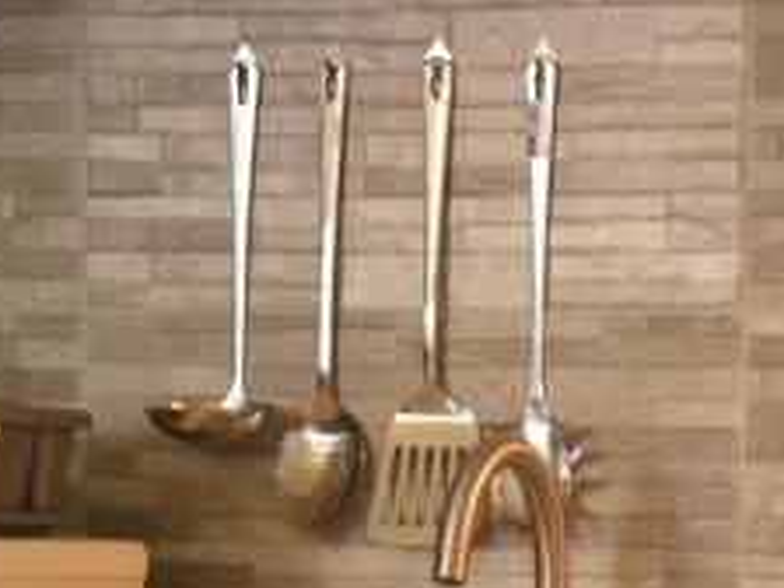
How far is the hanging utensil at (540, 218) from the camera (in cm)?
232.4
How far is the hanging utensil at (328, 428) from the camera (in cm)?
236.7
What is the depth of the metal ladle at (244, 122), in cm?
239.3
